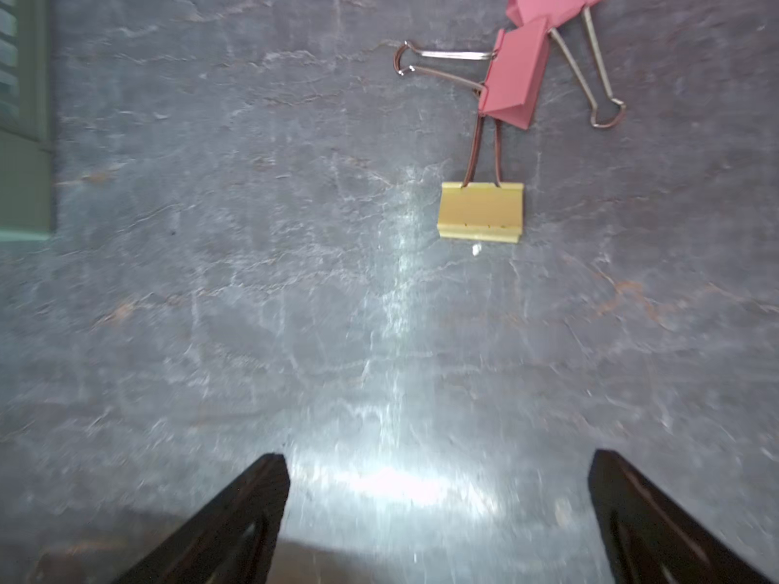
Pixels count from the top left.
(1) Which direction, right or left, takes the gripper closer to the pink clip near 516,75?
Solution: right
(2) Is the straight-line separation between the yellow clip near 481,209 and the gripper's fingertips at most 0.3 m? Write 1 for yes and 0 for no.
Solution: 1
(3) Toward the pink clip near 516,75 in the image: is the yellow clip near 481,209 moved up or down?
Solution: up
